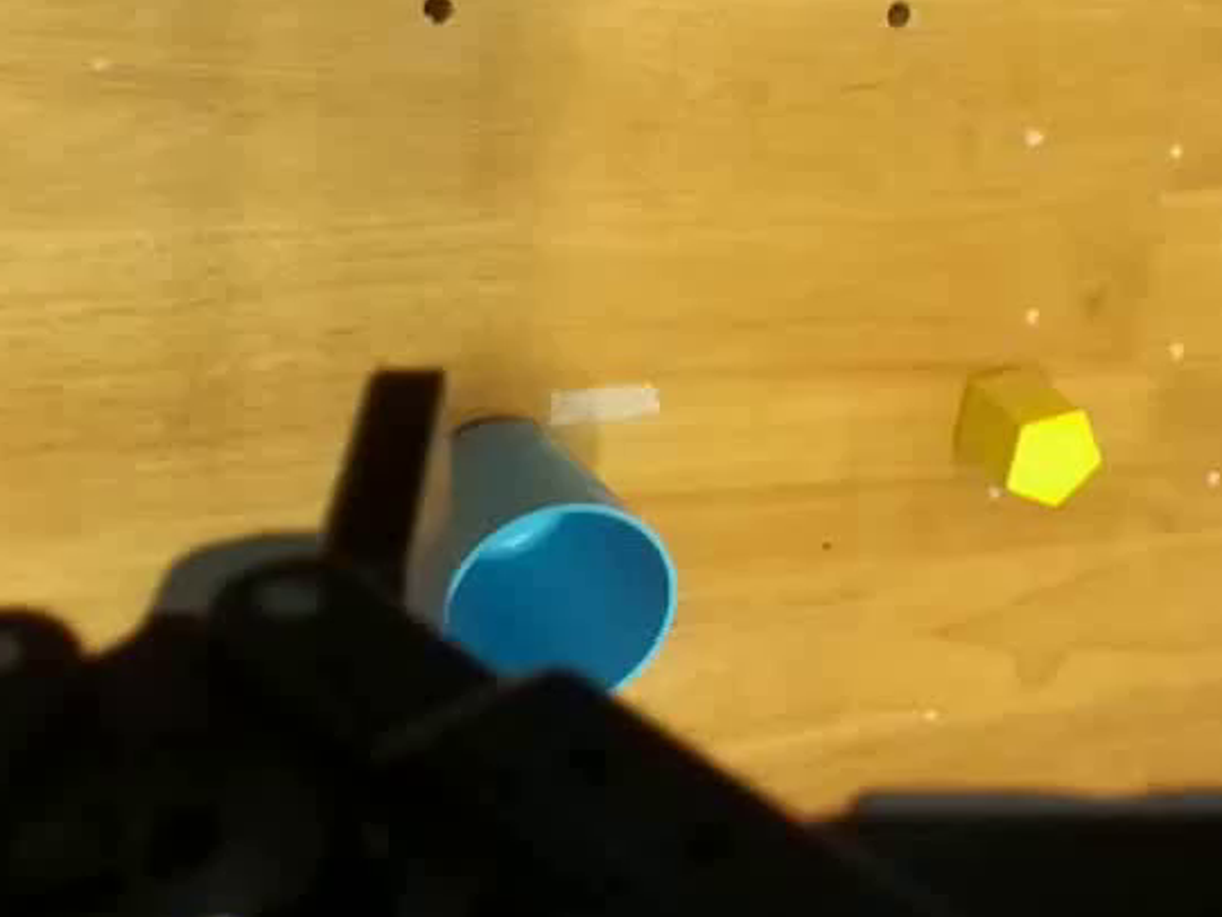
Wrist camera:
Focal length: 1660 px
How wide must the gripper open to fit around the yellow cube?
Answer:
59 mm.
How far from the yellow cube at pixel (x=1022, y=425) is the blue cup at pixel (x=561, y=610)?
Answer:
188 mm.
